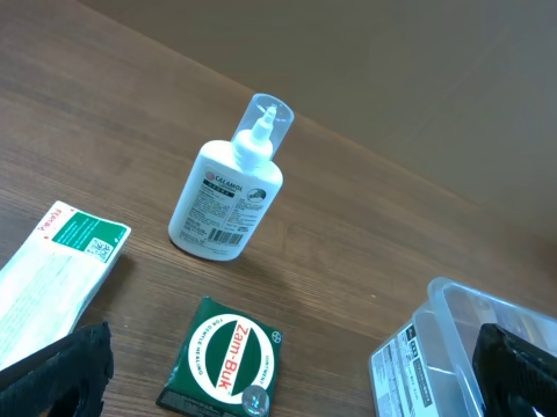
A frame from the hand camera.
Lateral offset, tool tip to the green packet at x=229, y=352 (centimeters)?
Roughly 4.1cm to the left for the green packet at x=229, y=352.
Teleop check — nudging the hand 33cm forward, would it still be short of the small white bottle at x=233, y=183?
no
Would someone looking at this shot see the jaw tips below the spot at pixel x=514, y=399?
No.
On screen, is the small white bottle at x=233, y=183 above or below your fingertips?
The small white bottle at x=233, y=183 appears above the fingertips in the 2D image.
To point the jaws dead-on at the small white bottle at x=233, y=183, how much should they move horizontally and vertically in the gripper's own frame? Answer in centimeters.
The in-plane displacement from the gripper axis to the small white bottle at x=233, y=183 amounts to 4.3cm to the left and 2.6cm down.
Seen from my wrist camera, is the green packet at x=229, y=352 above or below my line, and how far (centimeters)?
10.9cm down in the wrist view.
